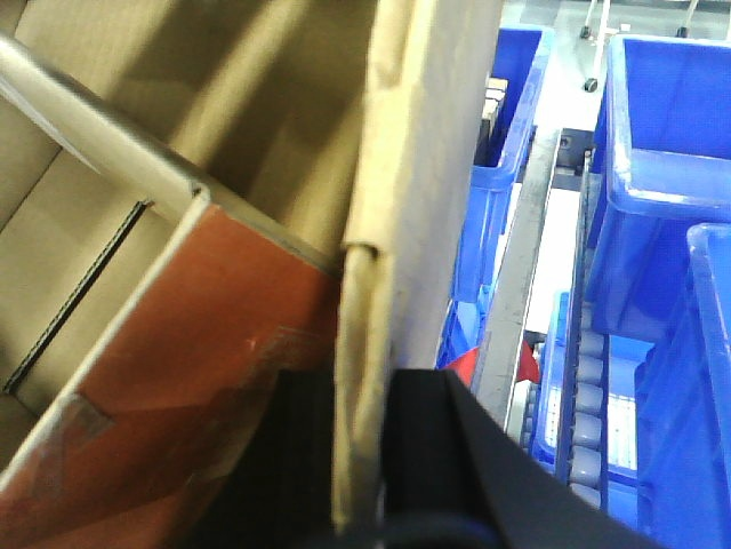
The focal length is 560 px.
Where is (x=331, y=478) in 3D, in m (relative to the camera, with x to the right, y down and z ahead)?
(-0.005, 0.032, 0.082)

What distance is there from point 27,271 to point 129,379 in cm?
24.1

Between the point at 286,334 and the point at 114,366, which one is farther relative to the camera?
the point at 286,334

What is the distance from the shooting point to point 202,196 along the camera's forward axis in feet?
0.386

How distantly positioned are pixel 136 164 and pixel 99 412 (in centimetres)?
7.7

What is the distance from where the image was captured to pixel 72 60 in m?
0.317

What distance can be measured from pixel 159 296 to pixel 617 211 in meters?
0.435

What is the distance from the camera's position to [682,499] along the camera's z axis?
14.50 inches

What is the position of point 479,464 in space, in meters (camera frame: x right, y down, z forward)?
(0.016, 0.029, 0.079)

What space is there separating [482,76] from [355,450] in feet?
0.534

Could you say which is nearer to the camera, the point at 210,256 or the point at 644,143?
the point at 210,256

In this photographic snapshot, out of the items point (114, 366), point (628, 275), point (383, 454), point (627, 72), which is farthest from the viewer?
point (627, 72)

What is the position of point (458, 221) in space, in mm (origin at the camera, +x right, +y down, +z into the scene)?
(39, -15, 237)

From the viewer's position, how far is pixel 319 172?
0.297 metres

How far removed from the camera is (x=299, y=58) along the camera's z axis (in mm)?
316

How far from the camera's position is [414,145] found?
9.3cm

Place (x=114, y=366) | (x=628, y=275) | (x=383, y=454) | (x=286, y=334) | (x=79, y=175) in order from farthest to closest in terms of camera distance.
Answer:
(x=628, y=275)
(x=79, y=175)
(x=286, y=334)
(x=114, y=366)
(x=383, y=454)

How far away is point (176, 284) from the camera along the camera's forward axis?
0.116m

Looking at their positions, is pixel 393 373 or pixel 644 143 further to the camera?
pixel 644 143

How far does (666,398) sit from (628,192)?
6.44 inches

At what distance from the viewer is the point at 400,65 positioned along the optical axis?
0.302 ft

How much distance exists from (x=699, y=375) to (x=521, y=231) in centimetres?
30.0

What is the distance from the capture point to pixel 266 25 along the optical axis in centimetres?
32.4
